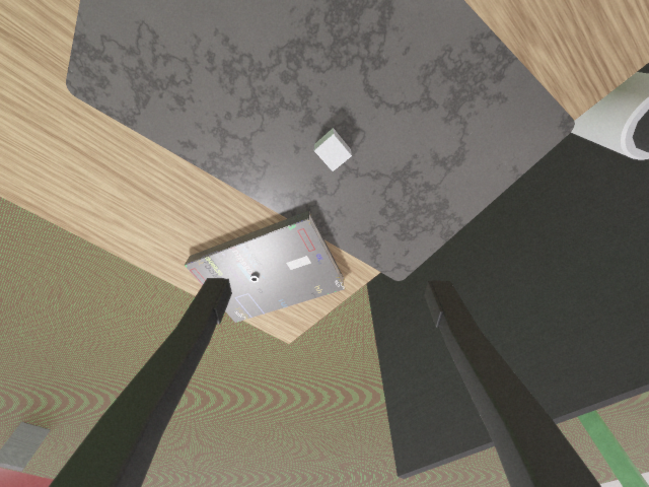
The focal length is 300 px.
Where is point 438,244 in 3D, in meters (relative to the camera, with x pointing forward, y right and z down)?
(0.484, 0.182, 0.001)

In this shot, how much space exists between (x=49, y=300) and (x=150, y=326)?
503 millimetres

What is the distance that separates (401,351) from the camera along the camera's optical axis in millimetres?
791

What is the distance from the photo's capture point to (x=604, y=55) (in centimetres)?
33.6

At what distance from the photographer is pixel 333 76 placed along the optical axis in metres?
0.35

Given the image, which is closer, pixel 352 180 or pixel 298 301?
pixel 352 180

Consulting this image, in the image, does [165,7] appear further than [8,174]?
No

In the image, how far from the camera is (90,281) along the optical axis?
58.99 inches

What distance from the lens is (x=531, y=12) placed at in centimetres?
31.4

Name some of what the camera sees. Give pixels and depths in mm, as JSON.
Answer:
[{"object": "book", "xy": [277, 264], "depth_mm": 478}, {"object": "block", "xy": [333, 149], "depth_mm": 370}]

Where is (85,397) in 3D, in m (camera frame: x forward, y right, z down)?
(2.132, -1.678, 1.079)

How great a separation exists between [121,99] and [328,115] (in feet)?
0.81

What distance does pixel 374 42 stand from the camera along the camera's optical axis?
1.079ft

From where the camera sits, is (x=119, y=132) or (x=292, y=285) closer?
(x=119, y=132)

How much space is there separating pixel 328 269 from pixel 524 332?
410 mm

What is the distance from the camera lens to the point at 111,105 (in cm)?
36.6

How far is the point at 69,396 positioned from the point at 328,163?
2.76 m

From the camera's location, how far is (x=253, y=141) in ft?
1.28
